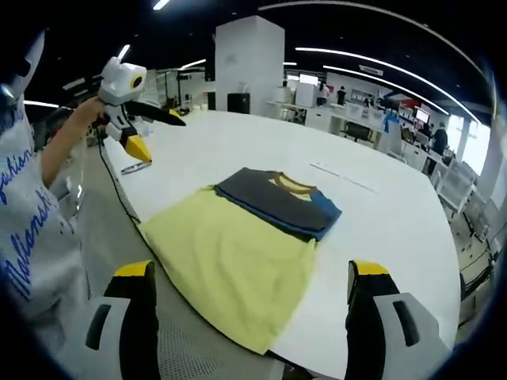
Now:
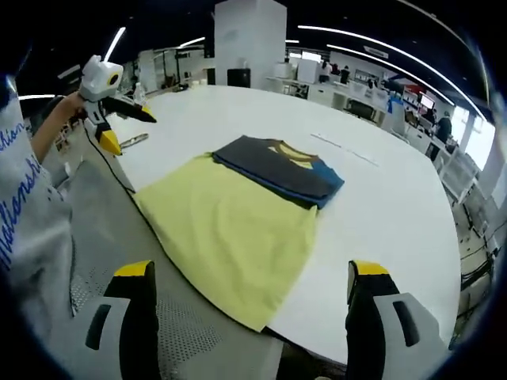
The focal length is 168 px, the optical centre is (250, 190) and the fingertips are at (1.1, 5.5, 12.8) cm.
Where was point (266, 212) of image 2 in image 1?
[267, 246]
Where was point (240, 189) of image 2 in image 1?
[242, 223]
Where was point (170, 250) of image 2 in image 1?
[176, 280]
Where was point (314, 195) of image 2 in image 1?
[313, 227]
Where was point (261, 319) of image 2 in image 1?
[263, 343]
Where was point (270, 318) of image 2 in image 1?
[272, 343]
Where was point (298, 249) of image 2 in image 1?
[298, 280]
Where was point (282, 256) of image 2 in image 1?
[283, 286]
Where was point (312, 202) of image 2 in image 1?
[311, 235]
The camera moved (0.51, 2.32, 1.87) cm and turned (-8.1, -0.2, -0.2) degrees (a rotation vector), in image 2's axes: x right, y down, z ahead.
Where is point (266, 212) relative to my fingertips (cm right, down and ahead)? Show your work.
Same point in image 1: (267, 246)
Lens distortion: small
Corrected for the turn = (267, 246) rotated by (8.1, 0.2, 0.2) degrees = (267, 221)
Parallax in y = 221 - 212 = 9 px, too small to triangulate
Depth ≈ 30.8 cm
Right of the camera ≈ 2.9 cm
Down from the camera ≈ 4.2 cm
From the fingertips = (right, down, depth) - fingertips = (2.9, 4.2, 30.8) - (1.1, 5.5, 12.8) = (1.8, -1.3, 18.0) cm
Between the fingers? no
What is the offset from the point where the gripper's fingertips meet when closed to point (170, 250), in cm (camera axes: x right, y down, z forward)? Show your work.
Same point in image 1: (176, 280)
Lens distortion: too large to triangulate
Depth ≈ 24.3 cm
Right of the camera ≈ -13.3 cm
Down from the camera ≈ 10.0 cm
From the fingertips = (right, down, depth) - fingertips = (-13.3, 10.0, 24.3) - (1.1, 5.5, 12.8) = (-14.4, 4.5, 11.5) cm
Between the fingers? no
